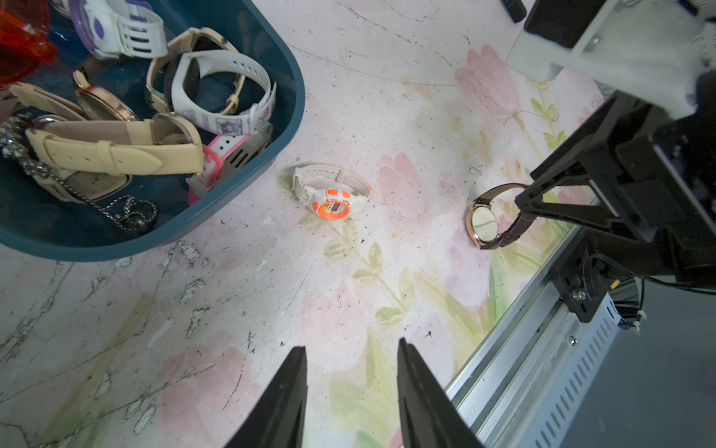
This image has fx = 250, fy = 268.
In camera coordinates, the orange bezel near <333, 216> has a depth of 21.2 centimetres.
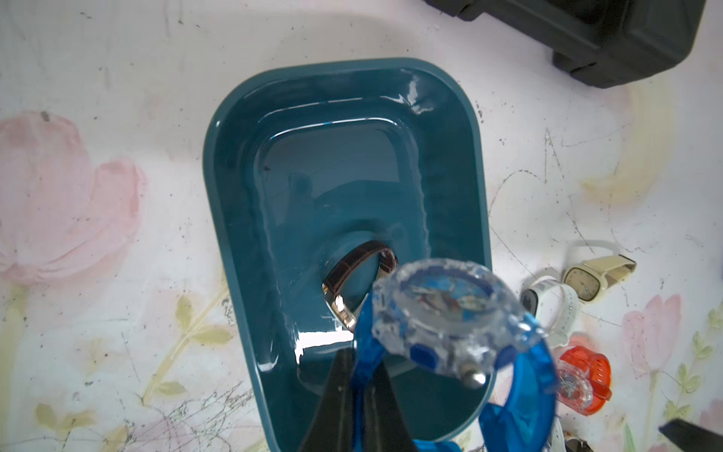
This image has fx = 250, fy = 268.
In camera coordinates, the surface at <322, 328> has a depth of 21.8 centimetres.
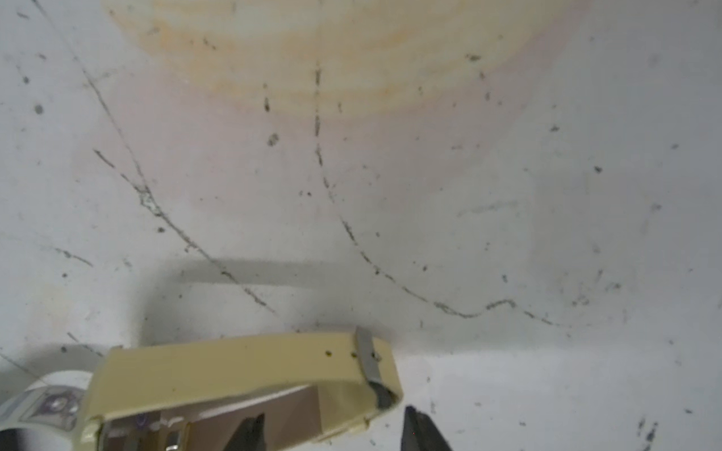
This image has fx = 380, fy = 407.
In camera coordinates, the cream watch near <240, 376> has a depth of 9.0 centimetres.
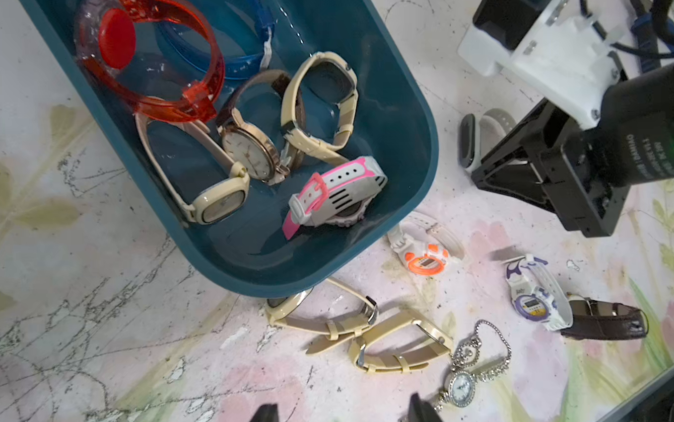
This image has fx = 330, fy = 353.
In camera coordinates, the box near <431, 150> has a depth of 21.0 centimetres.
